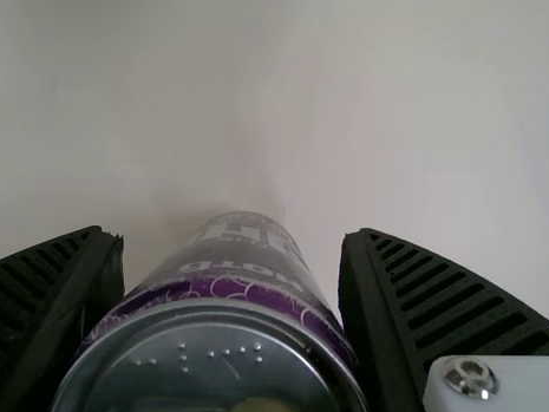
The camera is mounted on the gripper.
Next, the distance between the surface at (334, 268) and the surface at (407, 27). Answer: Somewhere around 13.5 cm.
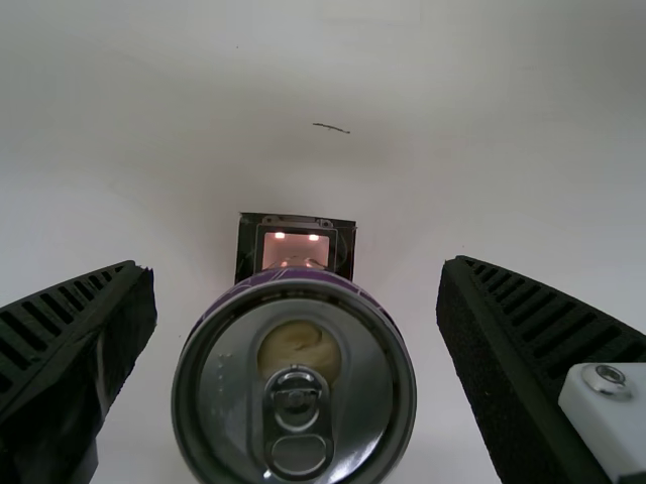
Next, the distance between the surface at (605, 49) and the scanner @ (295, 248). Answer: Somewhere around 24.1 cm.
